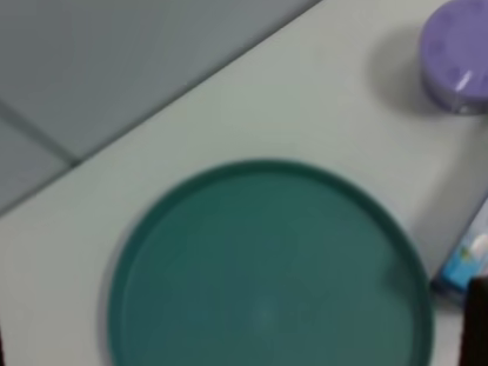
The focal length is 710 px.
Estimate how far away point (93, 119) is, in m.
0.495
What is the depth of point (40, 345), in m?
0.479
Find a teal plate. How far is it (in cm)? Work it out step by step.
Position in the image: (269, 300)
Edges: (111, 292), (428, 292)
Apparent size = 428 - 111 = 317 px
Physical size ≈ 19.9 cm
Distance from the camera = focal length × physical size / apparent size = 710 × 19.9 / 317 = 44.6 cm
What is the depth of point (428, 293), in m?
0.428
